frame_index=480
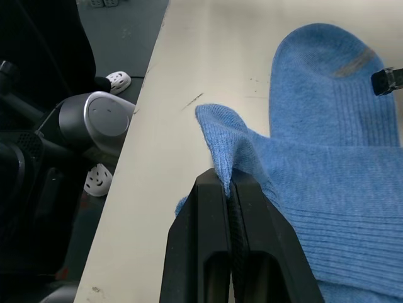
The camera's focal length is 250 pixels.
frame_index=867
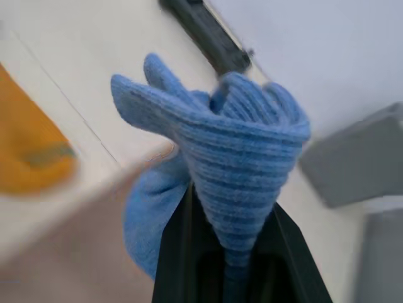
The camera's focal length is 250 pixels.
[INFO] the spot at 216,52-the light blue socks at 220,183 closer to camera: The light blue socks at 220,183
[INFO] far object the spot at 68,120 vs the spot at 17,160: The spot at 68,120
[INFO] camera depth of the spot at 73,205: 22 centimeters
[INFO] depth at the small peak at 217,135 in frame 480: 9 centimeters
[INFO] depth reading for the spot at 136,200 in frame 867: 11 centimeters
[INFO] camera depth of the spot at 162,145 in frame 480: 16 centimeters
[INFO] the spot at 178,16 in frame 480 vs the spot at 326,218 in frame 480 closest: The spot at 326,218 in frame 480
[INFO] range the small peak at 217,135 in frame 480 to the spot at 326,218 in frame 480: 8 centimeters
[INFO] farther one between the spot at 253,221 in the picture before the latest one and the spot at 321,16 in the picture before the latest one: The spot at 321,16 in the picture before the latest one
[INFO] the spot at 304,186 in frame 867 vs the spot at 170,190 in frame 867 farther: The spot at 304,186 in frame 867
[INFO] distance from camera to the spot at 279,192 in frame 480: 13 centimeters
